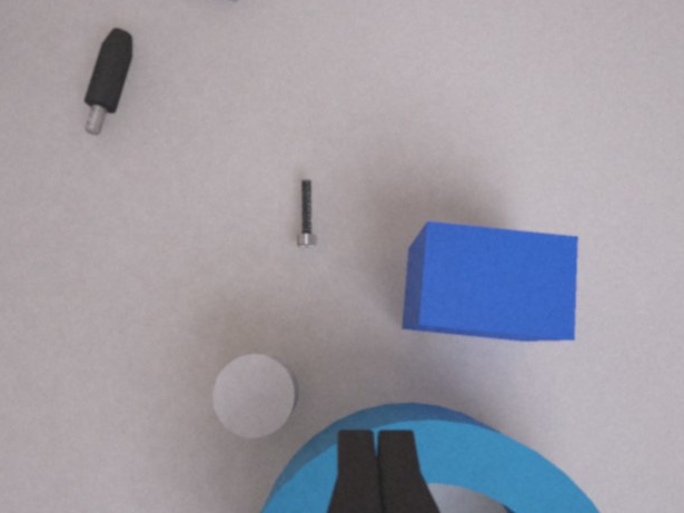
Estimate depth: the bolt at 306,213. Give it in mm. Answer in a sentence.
The z-distance from the camera to the bolt at 306,213 is 204mm.
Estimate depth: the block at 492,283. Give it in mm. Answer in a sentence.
The z-distance from the camera to the block at 492,283 is 160mm.
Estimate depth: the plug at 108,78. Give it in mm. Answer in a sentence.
The z-distance from the camera to the plug at 108,78 is 206mm.
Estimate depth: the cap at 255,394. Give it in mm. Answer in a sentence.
The z-distance from the camera to the cap at 255,394 is 179mm.
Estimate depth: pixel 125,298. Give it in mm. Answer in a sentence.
The z-distance from the camera to pixel 125,298 is 204mm.
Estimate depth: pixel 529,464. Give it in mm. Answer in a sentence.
The z-distance from the camera to pixel 529,464 is 149mm.
